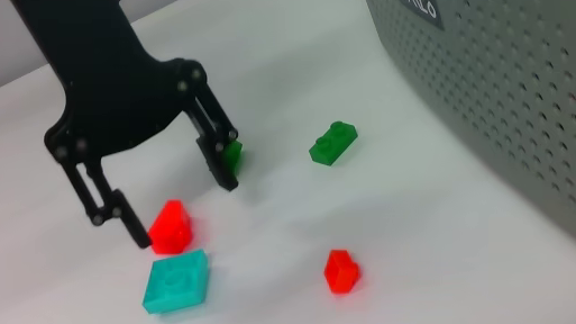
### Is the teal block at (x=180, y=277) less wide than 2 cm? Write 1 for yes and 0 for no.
0

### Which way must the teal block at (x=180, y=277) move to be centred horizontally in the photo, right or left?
Right

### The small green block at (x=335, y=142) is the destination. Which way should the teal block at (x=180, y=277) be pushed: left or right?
Right

